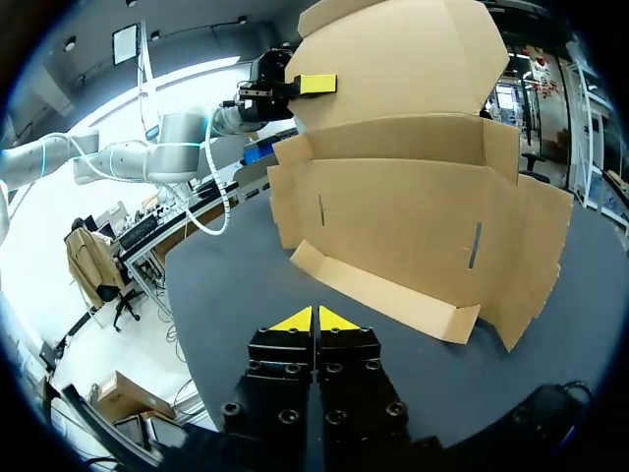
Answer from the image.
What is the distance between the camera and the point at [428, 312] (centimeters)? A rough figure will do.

18 centimetres

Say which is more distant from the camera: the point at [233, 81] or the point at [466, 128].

the point at [233, 81]

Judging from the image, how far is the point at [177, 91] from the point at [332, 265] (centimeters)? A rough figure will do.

361 centimetres

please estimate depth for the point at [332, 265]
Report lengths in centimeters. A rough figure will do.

29 centimetres

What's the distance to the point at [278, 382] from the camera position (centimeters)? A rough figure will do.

6 centimetres

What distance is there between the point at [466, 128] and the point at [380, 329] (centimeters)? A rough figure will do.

20 centimetres

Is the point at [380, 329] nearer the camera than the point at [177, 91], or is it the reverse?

the point at [380, 329]

